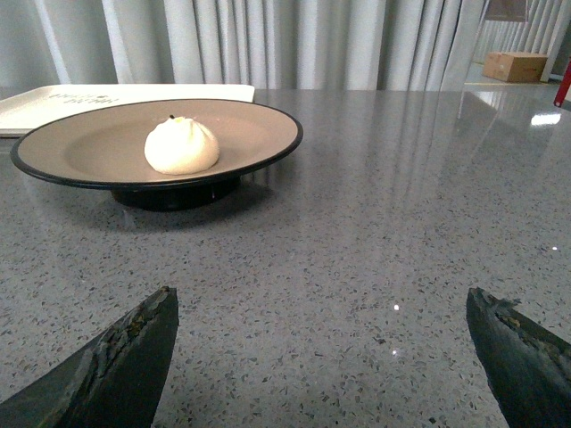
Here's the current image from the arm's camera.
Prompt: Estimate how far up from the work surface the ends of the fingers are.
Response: 67 mm.

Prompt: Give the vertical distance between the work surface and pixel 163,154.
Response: 41 mm.

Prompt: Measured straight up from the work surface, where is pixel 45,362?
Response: 0 mm.

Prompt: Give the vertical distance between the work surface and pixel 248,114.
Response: 42 mm.

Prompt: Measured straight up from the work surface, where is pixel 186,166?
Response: 33 mm.

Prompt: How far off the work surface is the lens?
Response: 137 mm.

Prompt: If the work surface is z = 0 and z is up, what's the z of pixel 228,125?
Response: 32 mm.

